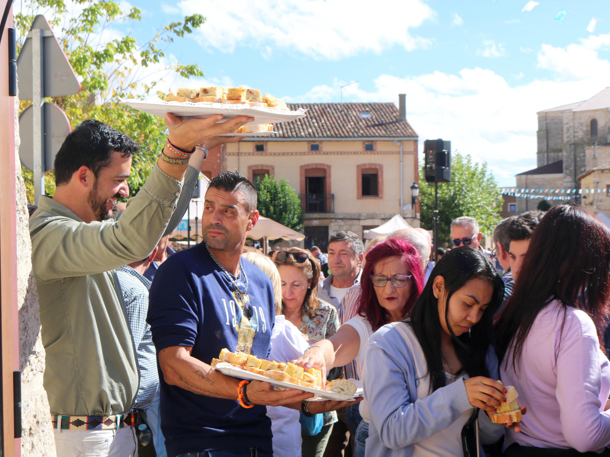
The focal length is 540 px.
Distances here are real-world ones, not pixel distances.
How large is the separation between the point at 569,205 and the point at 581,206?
15cm

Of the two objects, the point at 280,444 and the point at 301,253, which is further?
the point at 301,253

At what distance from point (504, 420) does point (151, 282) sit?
217 cm

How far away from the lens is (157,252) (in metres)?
4.71

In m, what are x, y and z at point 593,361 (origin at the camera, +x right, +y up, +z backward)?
(1.13, -0.52, -2.12)

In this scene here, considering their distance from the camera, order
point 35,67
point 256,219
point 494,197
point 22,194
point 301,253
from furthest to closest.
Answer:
point 494,197, point 301,253, point 35,67, point 256,219, point 22,194

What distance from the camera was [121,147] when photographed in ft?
7.87

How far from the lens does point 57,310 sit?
2.21 metres

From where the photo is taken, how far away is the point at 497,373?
2.43 m

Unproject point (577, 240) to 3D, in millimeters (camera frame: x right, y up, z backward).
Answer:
(1184, -53, -2346)

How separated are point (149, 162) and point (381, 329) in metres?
10.2

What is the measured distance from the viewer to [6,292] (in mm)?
1539

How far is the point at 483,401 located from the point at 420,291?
1297 millimetres

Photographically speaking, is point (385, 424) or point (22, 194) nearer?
point (22, 194)

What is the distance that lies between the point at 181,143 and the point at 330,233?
102 ft

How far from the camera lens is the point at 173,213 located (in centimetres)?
230

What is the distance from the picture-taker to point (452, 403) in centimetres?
214

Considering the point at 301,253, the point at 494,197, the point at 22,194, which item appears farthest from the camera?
the point at 494,197

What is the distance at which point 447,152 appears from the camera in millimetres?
12370

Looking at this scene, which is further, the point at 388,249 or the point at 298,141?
the point at 298,141

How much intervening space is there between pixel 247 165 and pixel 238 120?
3040 centimetres

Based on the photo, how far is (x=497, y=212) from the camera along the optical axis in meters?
52.0

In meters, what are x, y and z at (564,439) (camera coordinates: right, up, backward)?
(1.06, -0.87, -2.22)
